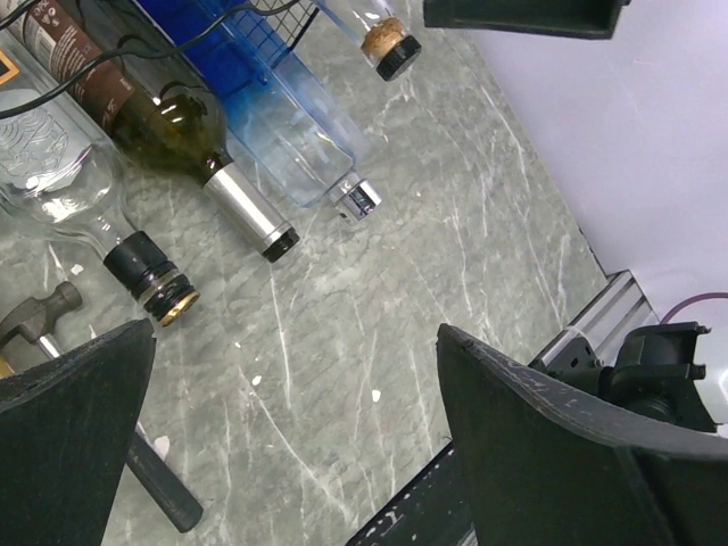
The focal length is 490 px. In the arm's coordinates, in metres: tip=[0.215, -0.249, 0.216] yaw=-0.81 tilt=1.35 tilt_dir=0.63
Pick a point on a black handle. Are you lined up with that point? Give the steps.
Black handle: at (182, 509)
Spot straight below the gripper: (137, 417)
Error right in the picture ~ 0.033 m
Error up in the picture ~ -0.052 m
Picture right, in the arm's axes = (cos(yaw), sin(yaw)) = (cos(-0.81), sin(-0.81)) = (0.689, -0.724)
Picture up, in the arm's axes = (-sin(yaw), cos(yaw)) = (0.724, 0.689)
Move = error right * picture right + error up * picture up = 0.033 * (0.689, -0.724) + (-0.052) * (0.724, 0.689) = (-0.015, -0.060) m
New position = tip + move = (0.215, -0.249) + (-0.015, -0.060) = (0.200, -0.309) m
Length of the move = sqrt((-0.015)**2 + (-0.060)**2) = 0.062 m
Lined up (within 0.02 m)? 0.062 >= 0.02, so no
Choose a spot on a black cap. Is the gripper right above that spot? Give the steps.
Black cap: at (406, 50)
Spot straight below the gripper: (137, 417)
Error right in the picture ~ 0.079 m
Error up in the picture ~ 0.190 m
Picture right, in the arm's axes = (cos(yaw), sin(yaw)) = (cos(-0.81), sin(-0.81)) = (0.689, -0.724)
Picture up, in the arm's axes = (-sin(yaw), cos(yaw)) = (0.724, 0.689)
Move = error right * picture right + error up * picture up = 0.079 * (0.689, -0.724) + 0.190 * (0.724, 0.689) = (0.192, 0.074) m
New position = tip + move = (0.215, -0.249) + (0.192, 0.074) = (0.407, -0.175) m
Length of the move = sqrt(0.192**2 + 0.074**2) = 0.206 m
Lined up (within 0.02 m)? 0.206 >= 0.02, so no
